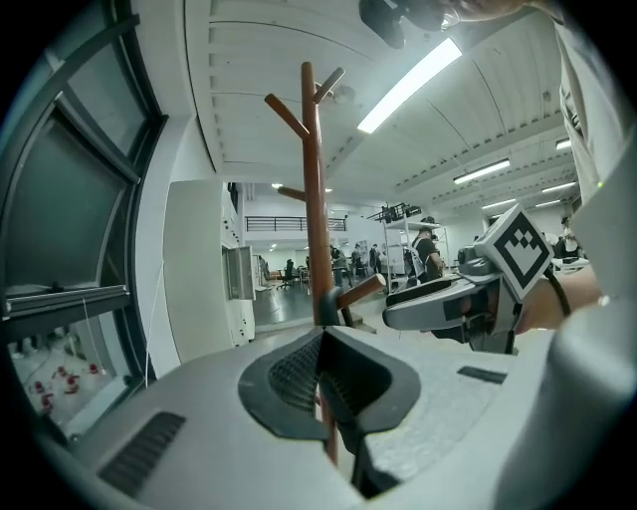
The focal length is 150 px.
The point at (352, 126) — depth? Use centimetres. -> 160.0 cm.
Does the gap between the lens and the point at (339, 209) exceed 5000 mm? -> Yes.
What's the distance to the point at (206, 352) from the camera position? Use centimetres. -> 77.1 cm.
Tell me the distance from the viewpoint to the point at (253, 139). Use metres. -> 1.684 m.
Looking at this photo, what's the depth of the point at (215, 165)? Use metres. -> 1.765 m.
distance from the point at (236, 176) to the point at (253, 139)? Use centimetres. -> 68.2 cm.
